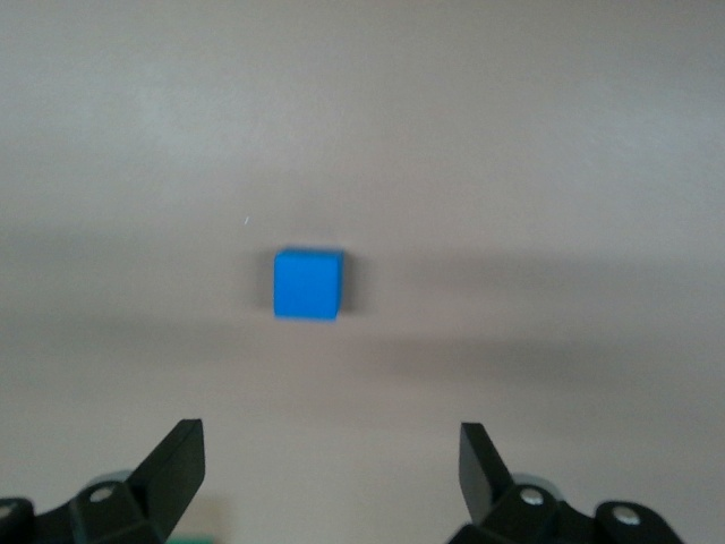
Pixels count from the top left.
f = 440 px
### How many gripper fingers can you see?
You can see two gripper fingers.

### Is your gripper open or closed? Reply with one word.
Open

### camera to the blue block @ (307, 283) distance pls
(in cm) Return JSON.
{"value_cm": 33.3}

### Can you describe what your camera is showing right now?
A blue cube sits on a plain grey surface, with two black gripper fingers reaching in from the bottom and a bit of something teal at the bottom edge.

### How far does the camera sit from the spot at (262, 376) in cm? Return JSON.
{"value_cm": 40.5}

### Estimate how far the blue block @ (307, 283) lies from the spot at (702, 171) in the physical scene. (in cm) Return JSON.
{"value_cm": 33.7}

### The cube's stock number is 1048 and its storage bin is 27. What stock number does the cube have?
Stock number 1048

